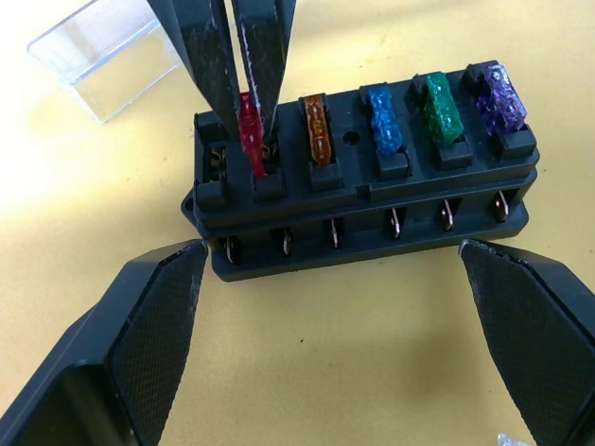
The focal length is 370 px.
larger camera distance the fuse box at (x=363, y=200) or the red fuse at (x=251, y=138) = The fuse box.
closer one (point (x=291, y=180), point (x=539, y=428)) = Point (x=539, y=428).
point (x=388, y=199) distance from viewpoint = 10.8 cm.
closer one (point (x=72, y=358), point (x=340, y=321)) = Point (x=72, y=358).
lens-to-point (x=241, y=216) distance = 10.5 cm.
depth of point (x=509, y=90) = 10.4 cm.
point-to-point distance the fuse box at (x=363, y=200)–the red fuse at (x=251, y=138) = 3.9 cm.
